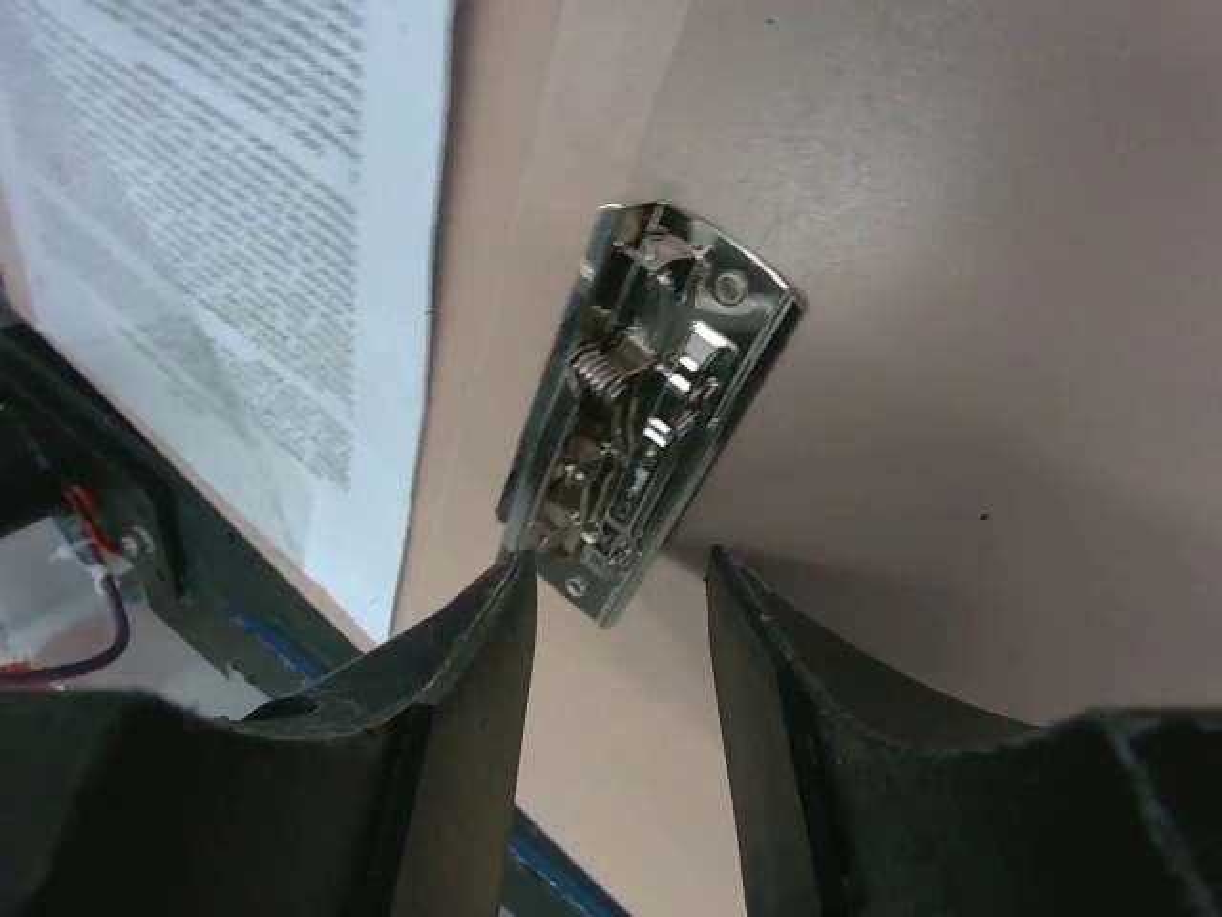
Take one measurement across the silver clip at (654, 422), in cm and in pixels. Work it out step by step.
Real size ≈ 3.6 cm
Endpoints: (548, 359), (715, 459)
Apparent size = √((715 - 548)² + (459 - 359)²) = 195 px
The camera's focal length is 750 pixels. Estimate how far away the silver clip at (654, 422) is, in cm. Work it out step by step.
Depth = focal length × real size / apparent size = 750 × 3.6 / 195 = 13.8 cm
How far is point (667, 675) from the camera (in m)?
0.177
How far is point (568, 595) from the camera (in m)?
0.183
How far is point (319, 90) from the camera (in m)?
0.152
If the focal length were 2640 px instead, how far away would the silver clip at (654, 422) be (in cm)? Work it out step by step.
Depth = focal length × real size / apparent size = 2640 × 3.6 / 195 = 48.7 cm
